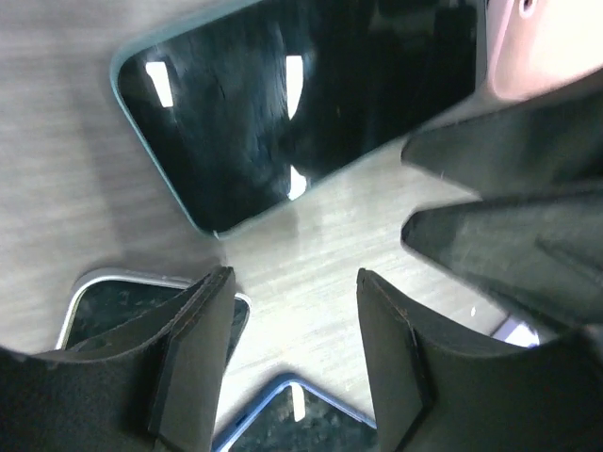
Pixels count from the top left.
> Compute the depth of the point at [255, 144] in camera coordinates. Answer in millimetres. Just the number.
137
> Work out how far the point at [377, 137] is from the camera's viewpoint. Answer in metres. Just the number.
0.16
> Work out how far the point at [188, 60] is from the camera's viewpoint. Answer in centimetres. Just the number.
12
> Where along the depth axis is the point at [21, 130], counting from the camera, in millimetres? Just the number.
105
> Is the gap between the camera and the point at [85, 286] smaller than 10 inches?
Yes.
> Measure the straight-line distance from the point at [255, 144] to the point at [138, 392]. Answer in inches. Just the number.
4
